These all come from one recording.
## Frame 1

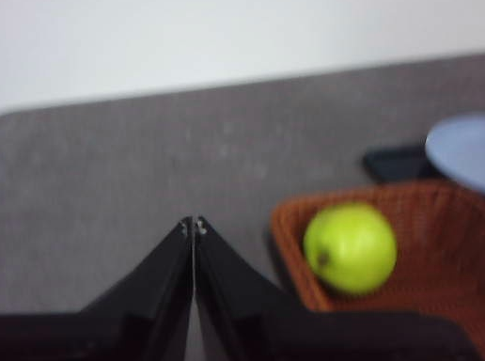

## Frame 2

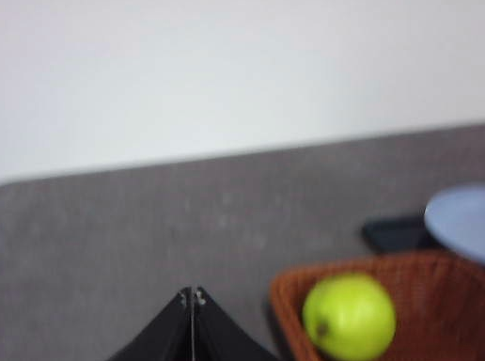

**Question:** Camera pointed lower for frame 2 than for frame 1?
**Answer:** no

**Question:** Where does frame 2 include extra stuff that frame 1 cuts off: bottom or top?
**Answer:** top

